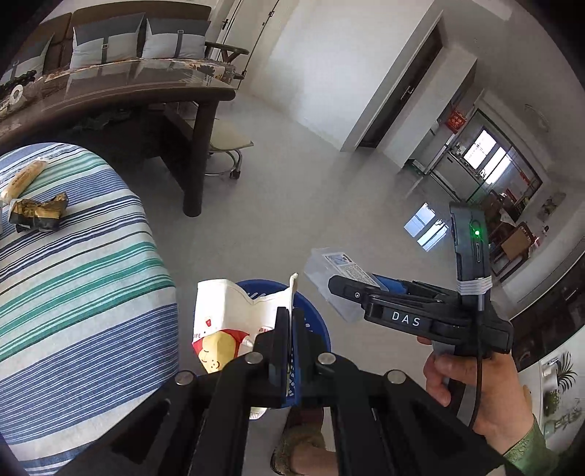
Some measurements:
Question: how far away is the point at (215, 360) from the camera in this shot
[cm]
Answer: 10.9

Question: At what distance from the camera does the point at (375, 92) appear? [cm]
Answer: 150.3

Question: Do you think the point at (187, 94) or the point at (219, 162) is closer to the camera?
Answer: point at (187, 94)

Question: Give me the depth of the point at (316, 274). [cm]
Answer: 23.9

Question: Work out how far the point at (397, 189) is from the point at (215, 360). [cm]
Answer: 237.2

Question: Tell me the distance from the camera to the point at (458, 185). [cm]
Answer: 376.6

